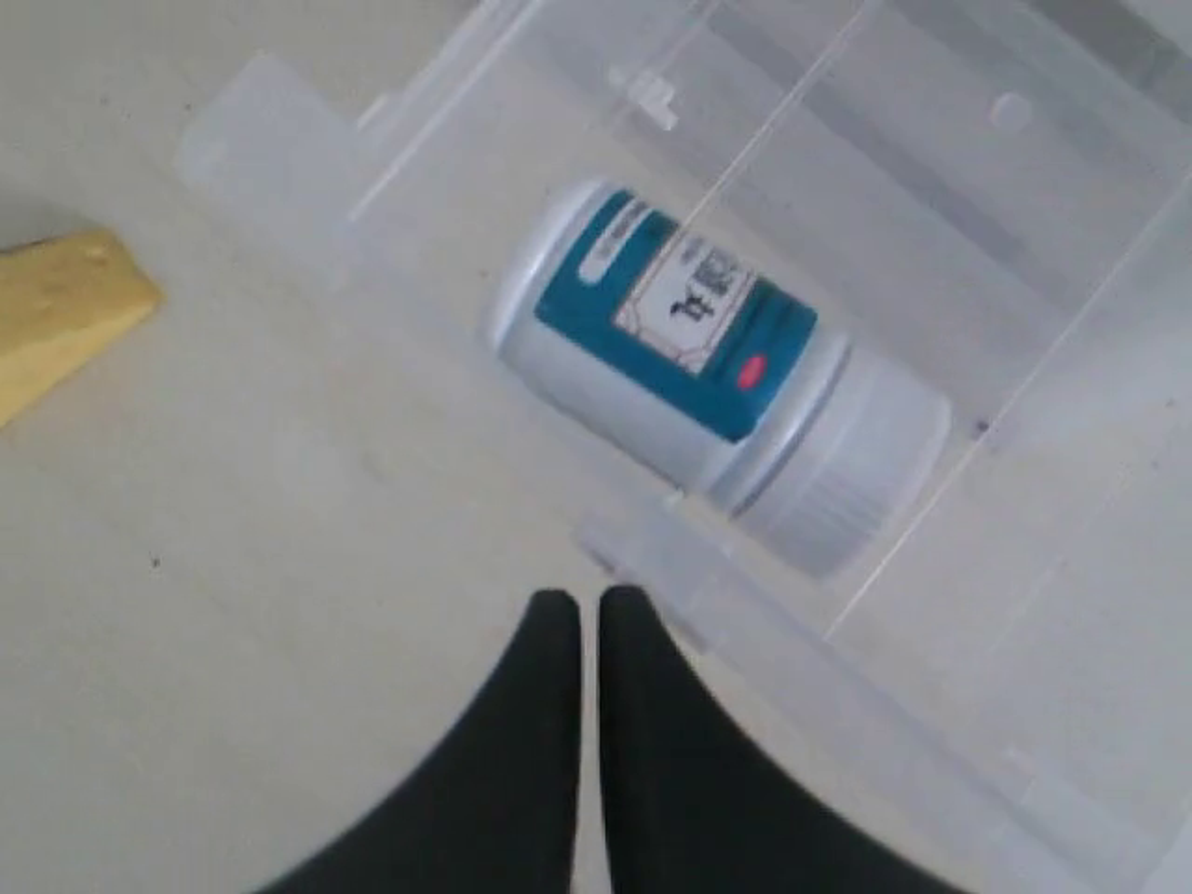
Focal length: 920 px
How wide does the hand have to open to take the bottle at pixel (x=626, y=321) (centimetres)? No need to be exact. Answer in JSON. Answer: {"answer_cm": 4}
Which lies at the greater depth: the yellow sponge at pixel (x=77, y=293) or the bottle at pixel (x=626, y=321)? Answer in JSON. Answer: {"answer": "yellow sponge"}
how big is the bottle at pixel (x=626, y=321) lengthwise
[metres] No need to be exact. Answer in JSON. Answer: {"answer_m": 0.07}
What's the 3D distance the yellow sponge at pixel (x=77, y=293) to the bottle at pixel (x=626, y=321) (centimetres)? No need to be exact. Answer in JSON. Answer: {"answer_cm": 23}
